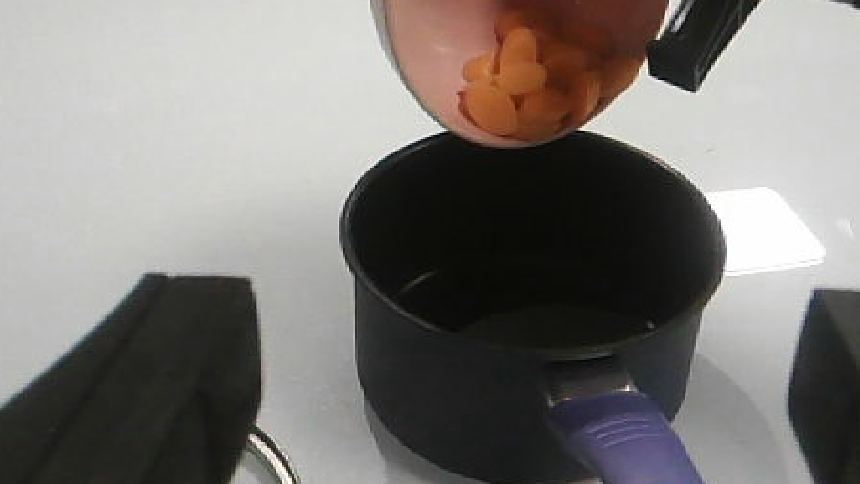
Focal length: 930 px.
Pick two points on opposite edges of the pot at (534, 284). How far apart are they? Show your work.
Real size ≈ 13.9 cm
Edge pixels: (374, 411), (690, 369)
Size in pixels = √((690 − 374)² + (411 − 369)²) = 319 px
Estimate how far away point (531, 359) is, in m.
0.346
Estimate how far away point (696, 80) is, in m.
0.319
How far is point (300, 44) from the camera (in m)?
0.750
